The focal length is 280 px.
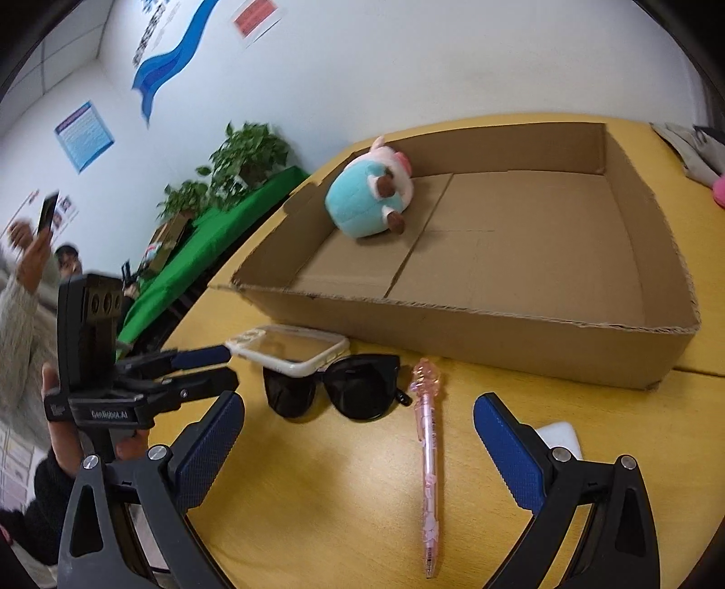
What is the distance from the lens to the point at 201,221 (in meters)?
1.415

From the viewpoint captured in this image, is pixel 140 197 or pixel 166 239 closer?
pixel 166 239

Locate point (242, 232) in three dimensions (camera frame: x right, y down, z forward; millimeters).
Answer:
(-461, -314, 1010)

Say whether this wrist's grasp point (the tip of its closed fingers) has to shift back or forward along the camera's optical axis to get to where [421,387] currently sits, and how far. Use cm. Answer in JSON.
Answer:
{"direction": "forward", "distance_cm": 6.1}

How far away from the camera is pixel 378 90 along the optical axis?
0.707 m

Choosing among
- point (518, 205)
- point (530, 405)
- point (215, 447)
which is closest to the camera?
point (215, 447)

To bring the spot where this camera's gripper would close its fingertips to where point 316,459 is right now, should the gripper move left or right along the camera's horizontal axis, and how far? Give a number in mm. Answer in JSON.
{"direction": "left", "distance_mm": 34}

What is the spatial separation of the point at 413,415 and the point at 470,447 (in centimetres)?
4.9

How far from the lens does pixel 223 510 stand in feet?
0.628

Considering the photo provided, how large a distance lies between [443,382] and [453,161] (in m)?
0.357

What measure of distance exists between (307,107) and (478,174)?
0.870m

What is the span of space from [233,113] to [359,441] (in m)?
1.483

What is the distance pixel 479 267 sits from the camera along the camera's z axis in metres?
0.247

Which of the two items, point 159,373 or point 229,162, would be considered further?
point 229,162

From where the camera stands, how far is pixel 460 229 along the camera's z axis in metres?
0.294

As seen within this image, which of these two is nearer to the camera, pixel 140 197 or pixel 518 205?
pixel 518 205

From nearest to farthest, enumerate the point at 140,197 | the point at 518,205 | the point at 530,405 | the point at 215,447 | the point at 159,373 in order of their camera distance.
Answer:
the point at 215,447
the point at 530,405
the point at 159,373
the point at 518,205
the point at 140,197

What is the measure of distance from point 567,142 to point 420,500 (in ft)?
1.479

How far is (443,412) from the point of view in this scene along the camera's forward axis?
0.181 meters

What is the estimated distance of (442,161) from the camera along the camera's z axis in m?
0.389

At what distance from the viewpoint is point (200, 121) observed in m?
1.120

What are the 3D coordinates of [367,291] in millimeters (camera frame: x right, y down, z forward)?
(10, -21, 294)

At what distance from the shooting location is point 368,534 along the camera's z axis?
14.1 centimetres

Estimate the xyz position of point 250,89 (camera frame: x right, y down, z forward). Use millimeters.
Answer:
(-475, -977, 864)

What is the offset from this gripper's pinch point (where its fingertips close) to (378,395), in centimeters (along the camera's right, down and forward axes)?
(1.4, 2.7, 7.4)

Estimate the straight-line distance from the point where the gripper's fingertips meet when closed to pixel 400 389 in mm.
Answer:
89

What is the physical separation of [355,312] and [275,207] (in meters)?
1.090
